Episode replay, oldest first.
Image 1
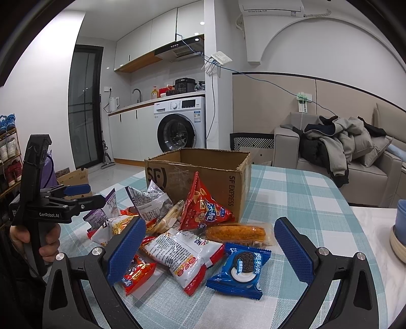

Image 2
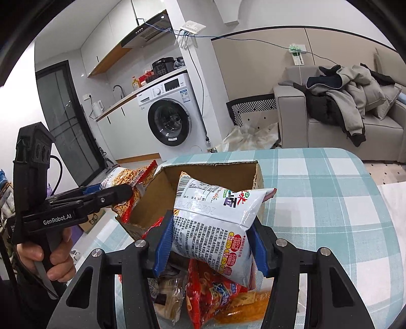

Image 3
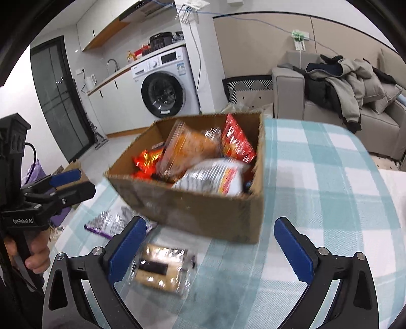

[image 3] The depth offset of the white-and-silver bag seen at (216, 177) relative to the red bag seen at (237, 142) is -0.07 meters.
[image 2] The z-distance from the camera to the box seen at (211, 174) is 0.33 meters.
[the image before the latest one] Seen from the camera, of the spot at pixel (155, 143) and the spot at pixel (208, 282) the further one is the spot at pixel (155, 143).
